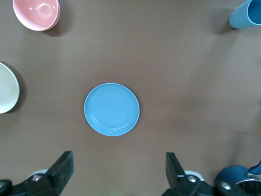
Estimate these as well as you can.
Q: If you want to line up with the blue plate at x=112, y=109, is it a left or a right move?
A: left
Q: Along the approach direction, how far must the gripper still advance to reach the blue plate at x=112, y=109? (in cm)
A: 42
